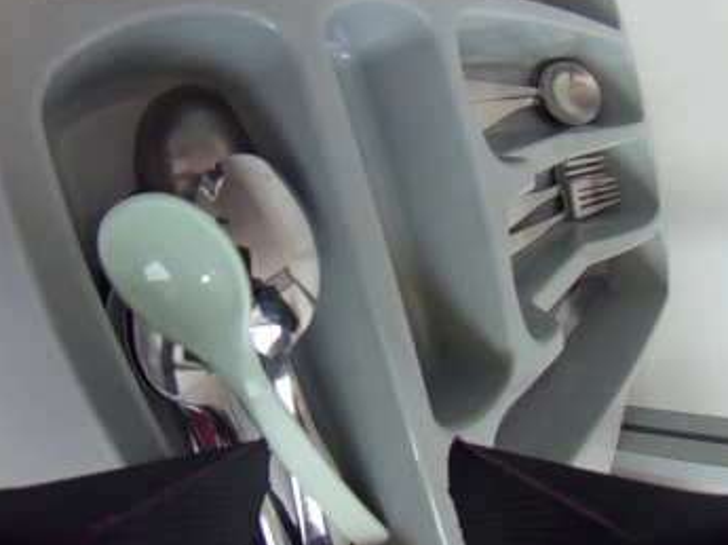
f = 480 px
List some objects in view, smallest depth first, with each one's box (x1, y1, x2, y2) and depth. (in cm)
metal spoon: [135, 87, 251, 199], 9.5 cm
metal spoon: [106, 292, 249, 450], 10.1 cm
metal spoon: [466, 59, 604, 131], 24.7 cm
metal fork: [555, 152, 610, 184], 26.8 cm
metal fork: [509, 175, 618, 234], 27.4 cm
metal fork: [509, 177, 620, 253], 27.8 cm

